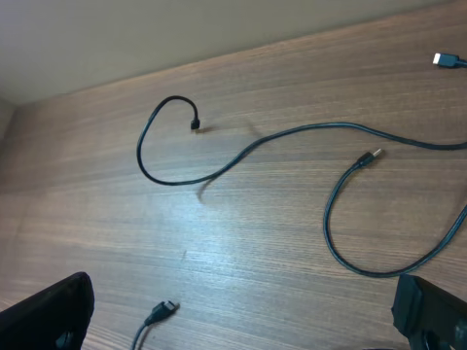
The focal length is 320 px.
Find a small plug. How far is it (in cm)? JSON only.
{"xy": [165, 309], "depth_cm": 44.6}
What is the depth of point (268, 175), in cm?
46.5
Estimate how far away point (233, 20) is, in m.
0.529
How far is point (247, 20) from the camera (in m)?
0.525
